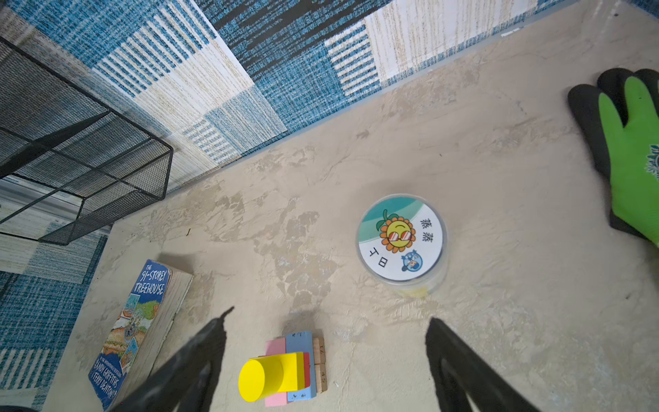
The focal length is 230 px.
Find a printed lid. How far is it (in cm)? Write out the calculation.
Location: (401, 228)
Opposite edges: (369, 268), (432, 209)
Apparent span = sqrt((432 - 369)^2 + (268 - 209)^2) = 86 px
True span: about 7.7 cm
Distance = focal length * true span / apparent span = 230 * 7.7 / 86 = 20.6 cm
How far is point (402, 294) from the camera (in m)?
0.27
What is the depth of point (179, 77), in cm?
40.5
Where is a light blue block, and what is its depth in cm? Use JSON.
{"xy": [298, 341], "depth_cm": 27.0}
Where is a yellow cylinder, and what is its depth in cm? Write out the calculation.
Location: (262, 372)
Opposite edges: (238, 382), (282, 375)
Apparent span = sqrt((282 - 238)^2 + (382 - 375)^2) = 45 px
True span: about 4.0 cm
Distance = focal length * true span / apparent span = 230 * 4.0 / 45 = 20.4 cm
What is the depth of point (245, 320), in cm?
34.6
